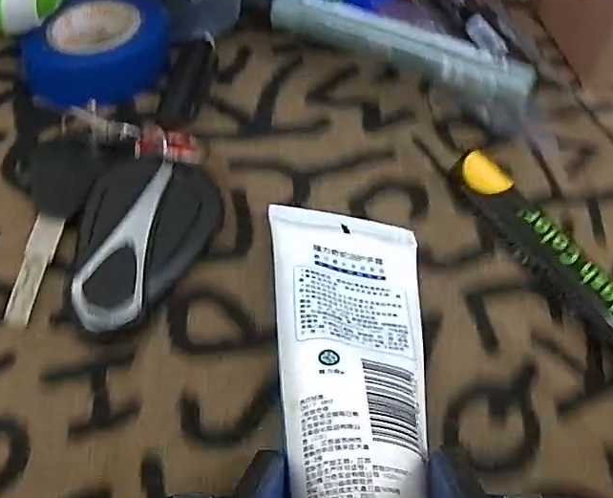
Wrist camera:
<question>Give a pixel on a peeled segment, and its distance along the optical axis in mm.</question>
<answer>This photo doesn't show any peeled segment.</answer>
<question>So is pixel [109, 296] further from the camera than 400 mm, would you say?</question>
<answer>No</answer>
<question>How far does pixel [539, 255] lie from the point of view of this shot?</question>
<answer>Roughly 211 mm</answer>
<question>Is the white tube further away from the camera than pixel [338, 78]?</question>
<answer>No</answer>
